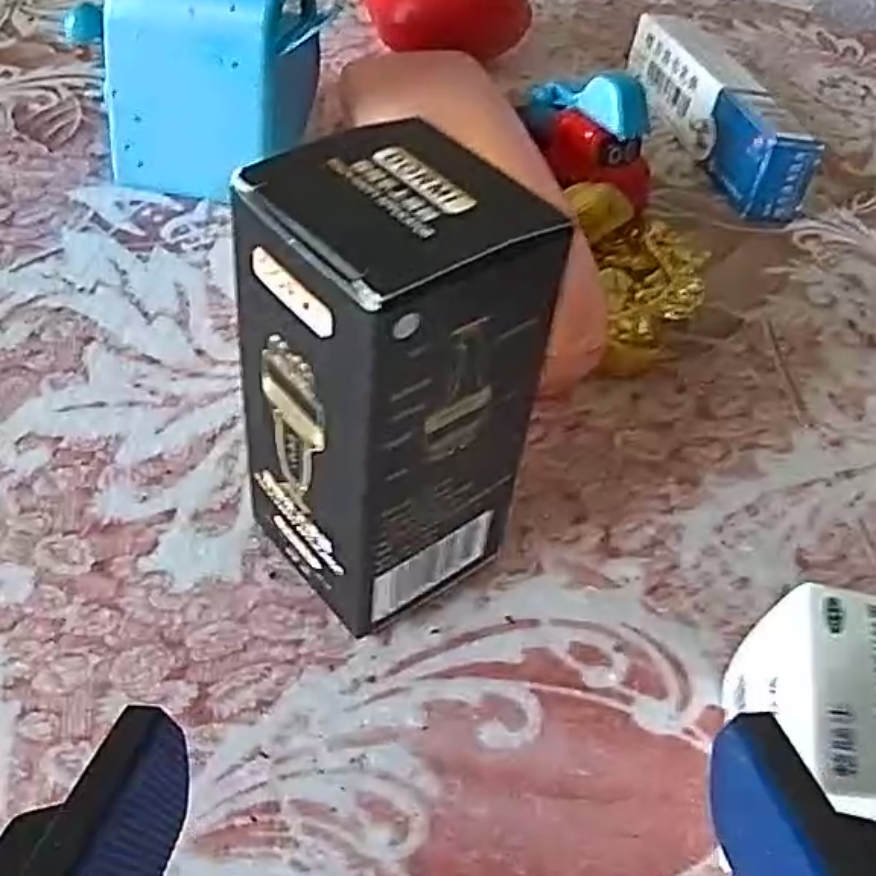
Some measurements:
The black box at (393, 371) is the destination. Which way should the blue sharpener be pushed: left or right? Right
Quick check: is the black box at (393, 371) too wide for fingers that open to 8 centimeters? No
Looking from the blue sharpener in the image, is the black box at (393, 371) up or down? Down
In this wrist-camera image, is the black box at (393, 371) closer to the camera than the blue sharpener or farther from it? Closer
